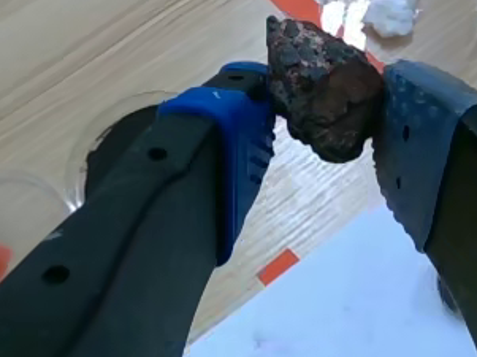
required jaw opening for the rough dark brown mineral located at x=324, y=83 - 2.9 cm
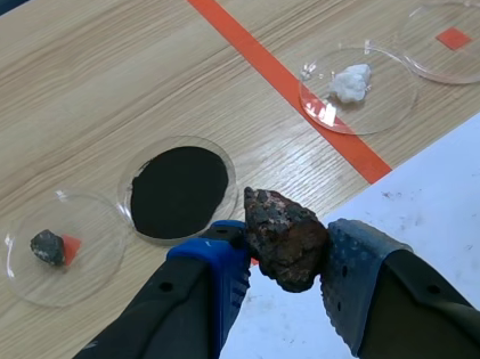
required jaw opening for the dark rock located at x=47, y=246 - 2.5 cm
